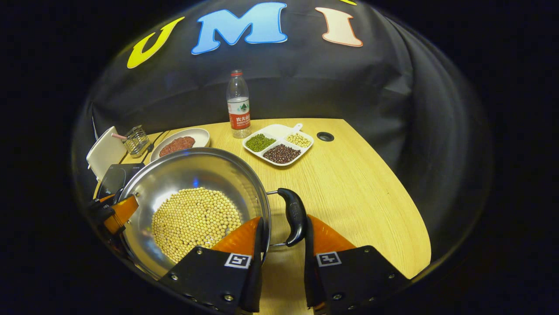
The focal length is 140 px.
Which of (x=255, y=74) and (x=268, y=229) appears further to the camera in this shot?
(x=255, y=74)

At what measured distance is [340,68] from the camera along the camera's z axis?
35.4 cm

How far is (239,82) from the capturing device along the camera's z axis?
294mm

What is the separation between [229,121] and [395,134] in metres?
0.731

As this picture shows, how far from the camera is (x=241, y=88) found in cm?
30.4

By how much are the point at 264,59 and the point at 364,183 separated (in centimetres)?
50.0

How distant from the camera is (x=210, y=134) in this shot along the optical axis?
0.418 m

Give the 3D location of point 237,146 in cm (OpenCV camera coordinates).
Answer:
(-11.5, -4.4, 36.4)

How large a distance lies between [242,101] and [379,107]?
52.7cm

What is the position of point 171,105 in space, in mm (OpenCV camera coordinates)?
(-446, -259, 395)

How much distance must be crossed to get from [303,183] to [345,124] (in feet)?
1.129

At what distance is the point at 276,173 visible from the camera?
28.6 cm

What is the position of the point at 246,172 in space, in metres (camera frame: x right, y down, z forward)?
(-0.045, 0.017, 0.179)

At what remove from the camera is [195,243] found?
13.9 centimetres

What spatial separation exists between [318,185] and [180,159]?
0.868 ft

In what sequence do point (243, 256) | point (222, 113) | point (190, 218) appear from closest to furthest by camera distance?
point (243, 256), point (190, 218), point (222, 113)

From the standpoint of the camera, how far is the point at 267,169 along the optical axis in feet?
0.972

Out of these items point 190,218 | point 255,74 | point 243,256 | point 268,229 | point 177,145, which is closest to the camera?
point 243,256

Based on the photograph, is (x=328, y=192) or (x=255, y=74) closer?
(x=328, y=192)

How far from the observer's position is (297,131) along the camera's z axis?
387mm

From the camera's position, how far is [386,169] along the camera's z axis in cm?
28.5

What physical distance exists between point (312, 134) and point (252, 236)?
36.8cm

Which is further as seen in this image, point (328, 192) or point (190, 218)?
point (328, 192)
